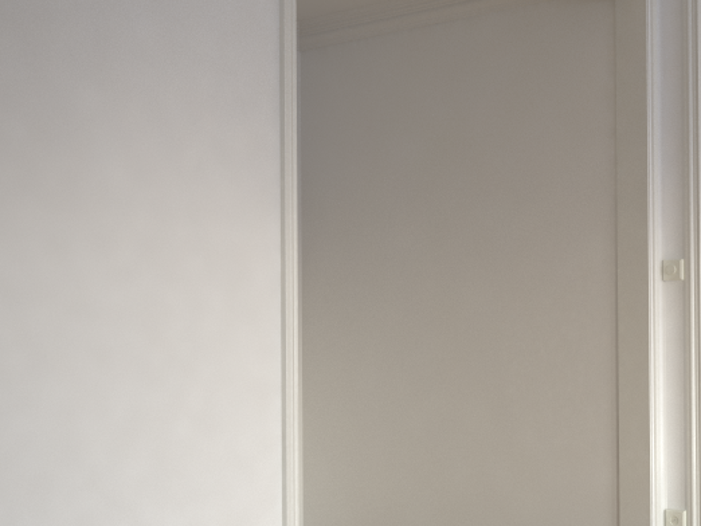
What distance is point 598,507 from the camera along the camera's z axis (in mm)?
4873

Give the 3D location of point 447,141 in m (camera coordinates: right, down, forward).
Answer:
(0.45, -0.56, 5.50)

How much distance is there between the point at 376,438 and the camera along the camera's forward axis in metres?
5.71

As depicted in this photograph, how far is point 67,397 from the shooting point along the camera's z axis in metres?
2.73

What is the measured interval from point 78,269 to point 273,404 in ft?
2.24

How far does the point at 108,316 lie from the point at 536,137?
280cm

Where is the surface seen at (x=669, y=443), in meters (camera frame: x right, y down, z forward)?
(1.32, 0.75, 4.80)

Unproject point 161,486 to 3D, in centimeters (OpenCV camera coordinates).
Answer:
(-45, 54, 290)

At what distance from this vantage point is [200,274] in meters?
3.03

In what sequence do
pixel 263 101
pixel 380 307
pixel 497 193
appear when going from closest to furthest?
pixel 263 101
pixel 497 193
pixel 380 307

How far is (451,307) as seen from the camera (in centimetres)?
544

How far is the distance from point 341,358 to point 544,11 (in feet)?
6.35

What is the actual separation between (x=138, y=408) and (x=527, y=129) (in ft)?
9.24

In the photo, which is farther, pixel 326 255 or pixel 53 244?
pixel 326 255

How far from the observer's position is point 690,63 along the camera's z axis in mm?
4821

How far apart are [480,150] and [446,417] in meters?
1.23

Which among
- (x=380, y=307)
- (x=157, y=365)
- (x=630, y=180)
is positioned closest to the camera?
(x=157, y=365)

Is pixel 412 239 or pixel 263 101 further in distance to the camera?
pixel 412 239

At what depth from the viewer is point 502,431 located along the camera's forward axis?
5.22 metres

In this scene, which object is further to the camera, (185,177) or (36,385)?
(185,177)

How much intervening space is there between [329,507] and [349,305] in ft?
3.32

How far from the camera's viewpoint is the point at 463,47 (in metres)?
5.46

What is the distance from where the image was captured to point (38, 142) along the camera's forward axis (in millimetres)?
2708
